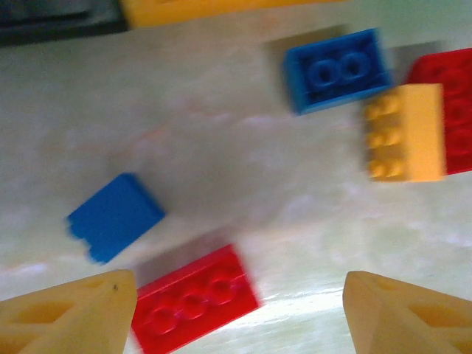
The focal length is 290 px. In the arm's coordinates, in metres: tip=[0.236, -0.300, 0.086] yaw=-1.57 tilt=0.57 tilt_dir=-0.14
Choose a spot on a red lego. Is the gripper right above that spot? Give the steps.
Red lego: pixel (184, 305)
Going straight down, the gripper lands at: (229, 235)
Gap right in the image ≈ -0.022 m
Gap up in the image ≈ -0.032 m
Image right, in the arm's axes = (cos(yaw), sin(yaw)) = (cos(-1.57), sin(-1.57)) = (0.001, -1.000)
Image up, in the arm's axes = (-sin(yaw), cos(yaw)) = (1.000, 0.001)
Move = gap right * image right + gap up * image up = -0.022 * (0.001, -1.000) + (-0.032) * (1.000, 0.001) = (-0.032, 0.022) m
Target = tip + move = (0.236, -0.300) + (-0.032, 0.022) = (0.204, -0.278) m
Distance to move = sqrt((-0.032)^2 + 0.022^2) = 0.039 m
Lined up (within 0.02 m)? 0.039 >= 0.02, so no
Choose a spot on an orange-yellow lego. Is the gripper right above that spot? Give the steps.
Orange-yellow lego: pixel (405, 138)
Going straight down, the gripper lands at: (229, 235)
Gap right in the image ≈ 0.084 m
Gap up in the image ≈ 0.052 m
Image right, in the arm's axes = (cos(yaw), sin(yaw)) = (cos(-1.57), sin(-1.57)) = (0.001, -1.000)
Image up, in the arm's axes = (-sin(yaw), cos(yaw)) = (1.000, 0.001)
Move = gap right * image right + gap up * image up = 0.084 * (0.001, -1.000) + 0.052 * (1.000, 0.001) = (0.052, -0.084) m
Target = tip + move = (0.236, -0.300) + (0.052, -0.084) = (0.288, -0.384) m
Distance to move = sqrt(0.052^2 + (-0.084)^2) = 0.099 m
Lined up (within 0.02 m)? 0.099 >= 0.02, so no
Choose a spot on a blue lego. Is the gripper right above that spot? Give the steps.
Blue lego: pixel (340, 70)
Going straight down, the gripper lands at: (229, 235)
Gap right in the image ≈ 0.056 m
Gap up in the image ≈ 0.089 m
Image right, in the arm's axes = (cos(yaw), sin(yaw)) = (cos(-1.57), sin(-1.57)) = (0.001, -1.000)
Image up, in the arm's axes = (-sin(yaw), cos(yaw)) = (1.000, 0.001)
Move = gap right * image right + gap up * image up = 0.056 * (0.001, -1.000) + 0.089 * (1.000, 0.001) = (0.089, -0.056) m
Target = tip + move = (0.236, -0.300) + (0.089, -0.056) = (0.325, -0.356) m
Distance to move = sqrt(0.089^2 + (-0.056)^2) = 0.105 m
Lined up (within 0.02 m)? 0.105 >= 0.02, so no
